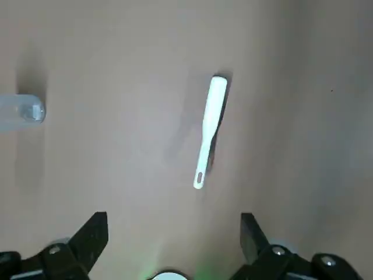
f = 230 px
<question>Which horizontal and vertical shift centers the end effector on the brush located at (209, 131)?</question>
<answer>Needs 0.057 m right and 0.029 m up to point at the brush located at (209, 131).</answer>
<question>The brush located at (209, 131) — how far ahead of the fingertips along the approach axis?</question>
<answer>Close to 0.416 m.</answer>
